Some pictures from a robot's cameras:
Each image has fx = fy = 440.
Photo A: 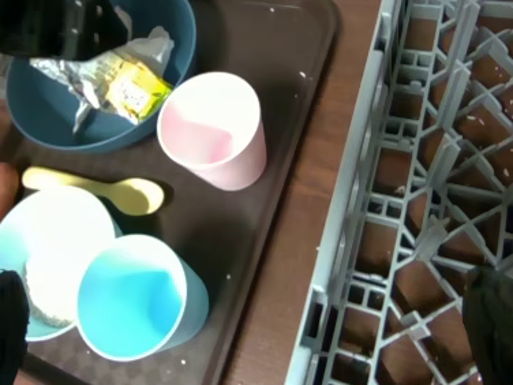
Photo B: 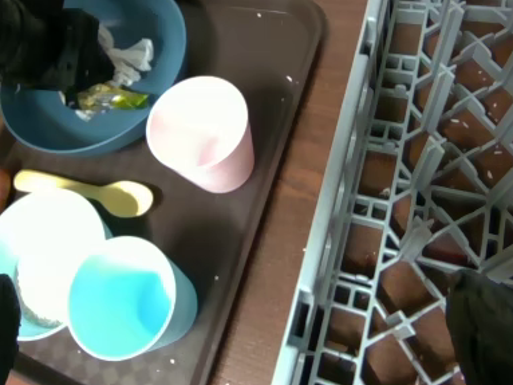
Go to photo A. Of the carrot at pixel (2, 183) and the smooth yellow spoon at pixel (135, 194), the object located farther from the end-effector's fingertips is the carrot.
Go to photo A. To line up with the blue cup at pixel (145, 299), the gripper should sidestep left.
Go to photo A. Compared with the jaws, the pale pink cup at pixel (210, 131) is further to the left in the image.
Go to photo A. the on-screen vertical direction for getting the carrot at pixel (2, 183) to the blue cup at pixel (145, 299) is down
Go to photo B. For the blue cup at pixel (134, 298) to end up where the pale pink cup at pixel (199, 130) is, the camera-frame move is 5.1 cm to the right, 13.5 cm up and 1.2 cm forward.
